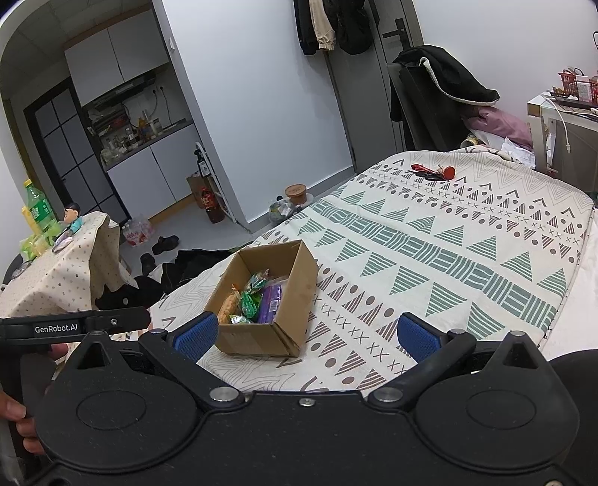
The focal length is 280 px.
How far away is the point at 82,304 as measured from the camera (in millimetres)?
518

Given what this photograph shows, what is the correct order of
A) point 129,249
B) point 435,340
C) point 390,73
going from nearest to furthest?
point 435,340
point 390,73
point 129,249

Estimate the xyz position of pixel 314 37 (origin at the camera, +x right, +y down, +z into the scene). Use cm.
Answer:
(4.5, -121.6, 129.9)

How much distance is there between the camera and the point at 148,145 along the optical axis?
2205 mm

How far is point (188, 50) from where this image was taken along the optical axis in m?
1.149

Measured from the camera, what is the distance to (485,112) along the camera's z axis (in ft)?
2.495

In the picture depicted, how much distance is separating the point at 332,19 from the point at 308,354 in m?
1.618

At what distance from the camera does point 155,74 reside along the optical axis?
2.194 m

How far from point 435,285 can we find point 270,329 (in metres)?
0.286

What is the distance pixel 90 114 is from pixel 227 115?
2029mm

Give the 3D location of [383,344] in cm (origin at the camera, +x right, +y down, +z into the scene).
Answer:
(11.4, 14.7, 38.9)

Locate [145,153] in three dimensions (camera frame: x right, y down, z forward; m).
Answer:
(-1.522, -0.871, 2.222)

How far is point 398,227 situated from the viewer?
61.9 cm

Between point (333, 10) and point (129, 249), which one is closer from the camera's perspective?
point (333, 10)

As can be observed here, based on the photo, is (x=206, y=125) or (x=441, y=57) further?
(x=206, y=125)

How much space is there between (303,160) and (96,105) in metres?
2.280

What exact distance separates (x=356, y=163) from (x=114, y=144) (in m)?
2.381

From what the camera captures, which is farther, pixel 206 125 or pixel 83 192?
pixel 83 192

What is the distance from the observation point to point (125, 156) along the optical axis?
2122 millimetres

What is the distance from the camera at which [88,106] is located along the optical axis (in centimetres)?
193.4

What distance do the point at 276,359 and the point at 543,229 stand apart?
602 mm

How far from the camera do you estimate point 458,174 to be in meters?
0.727

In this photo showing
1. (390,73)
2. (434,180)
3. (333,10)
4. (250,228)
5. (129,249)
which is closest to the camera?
(434,180)
